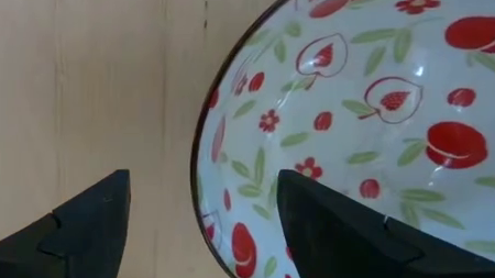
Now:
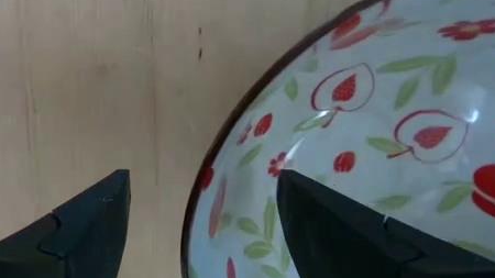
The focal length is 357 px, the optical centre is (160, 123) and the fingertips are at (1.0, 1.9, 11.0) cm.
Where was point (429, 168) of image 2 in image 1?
[392, 128]
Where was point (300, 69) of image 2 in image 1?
[287, 32]
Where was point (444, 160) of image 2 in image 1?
[404, 121]
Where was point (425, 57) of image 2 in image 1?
[387, 29]
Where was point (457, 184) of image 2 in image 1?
[414, 141]
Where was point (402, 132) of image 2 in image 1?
[370, 96]
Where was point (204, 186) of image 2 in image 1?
[207, 123]
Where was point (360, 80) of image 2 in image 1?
[336, 49]
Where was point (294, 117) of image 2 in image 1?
[282, 77]
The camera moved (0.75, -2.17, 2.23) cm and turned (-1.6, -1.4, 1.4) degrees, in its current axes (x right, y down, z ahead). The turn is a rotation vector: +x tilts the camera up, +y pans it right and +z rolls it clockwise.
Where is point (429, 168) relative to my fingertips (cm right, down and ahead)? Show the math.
Match in image 1: (392, 128)
Lens distortion: small
Corrected for the turn = (392, 128) rotated by (1.6, 1.4, -1.4) degrees = (405, 112)
Disparity in y = 112 − 168 = -56 px
Pixels from centre = 112 − 123 = -11 px
Depth = (focal length × move down − pixels from centre × move ahead) ÷ disparity = (357 × (-2.17) − (-11) × 2.23) ÷ (-56) = (-774.69 − (-24.53)) ÷ (-56) = -750.16 ÷ (-56) = 13.4 cm
Right of the camera = (x − centre x) × depth ÷ focal length = (429 − 160) × 13.4 ÷ 357 = 10.1 cm
Down from the camera = (y − centre y) × depth ÷ focal length = (168 − 123) × 13.4 ÷ 357 = 1.7 cm
From the fingertips = (right, down, depth) − fingertips = (10.1, 1.7, 13.4) − (1.0, 1.9, 11.0) = (9.1, -0.2, 2.4) cm
Between the fingers? no
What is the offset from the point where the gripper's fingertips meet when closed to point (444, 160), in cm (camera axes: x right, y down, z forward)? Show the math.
Match in image 1: (404, 121)
Lens distortion: small
Corrected for the turn = (404, 121) rotated by (1.6, 1.4, -1.4) degrees = (417, 105)
Disparity in y = 105 − 160 = -55 px
Pixels from centre = 105 − 123 = -18 px
Depth = (focal length × move down − pixels from centre × move ahead) ÷ disparity = (357 × (-2.17) − (-18) × 2.23) ÷ (-55) = (-774.69 − (-40.14)) ÷ (-55) = -734.55 ÷ (-55) = 13.4 cm
Right of the camera = (x − centre x) × depth ÷ focal length = (444 − 160) × 13.4 ÷ 357 = 10.7 cm
Down from the camera = (y − centre y) × depth ÷ focal length = (160 − 123) × 13.4 ÷ 357 = 1.4 cm
From the fingertips = (right, down, depth) − fingertips = (10.7, 1.4, 13.4) − (1.0, 1.9, 11.0) = (9.7, -0.5, 2.4) cm
Between the fingers? no
